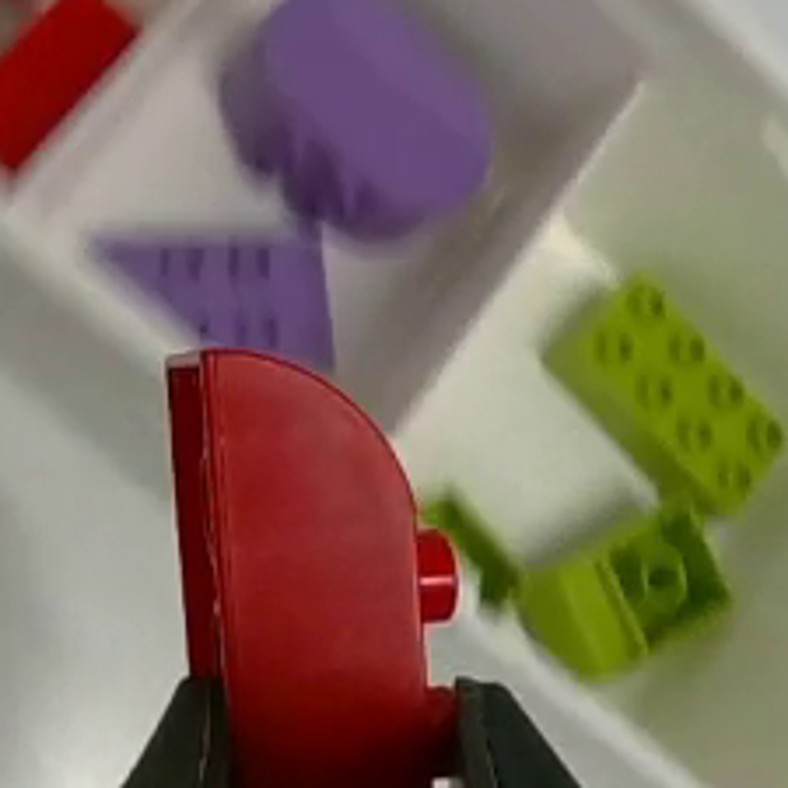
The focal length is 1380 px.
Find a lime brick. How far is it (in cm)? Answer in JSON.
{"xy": [646, 372], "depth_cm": 36.0}
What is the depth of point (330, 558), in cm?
12.3
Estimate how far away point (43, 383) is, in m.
0.315
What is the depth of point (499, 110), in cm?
35.2
